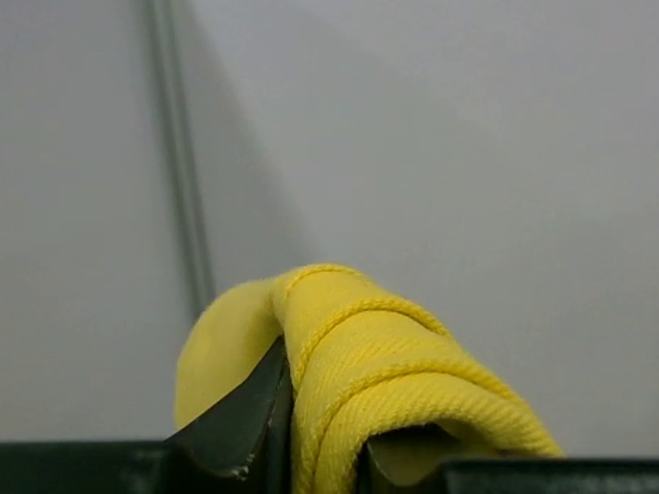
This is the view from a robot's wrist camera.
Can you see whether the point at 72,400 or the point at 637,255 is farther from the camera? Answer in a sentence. The point at 637,255 is further away.
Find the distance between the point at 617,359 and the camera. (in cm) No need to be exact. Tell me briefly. About 61 centimeters from the camera.
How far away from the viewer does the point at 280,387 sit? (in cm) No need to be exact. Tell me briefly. Looks like 10 centimeters.
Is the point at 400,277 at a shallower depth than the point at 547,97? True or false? False.
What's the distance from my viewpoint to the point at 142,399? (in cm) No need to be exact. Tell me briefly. 59 centimeters, roughly.
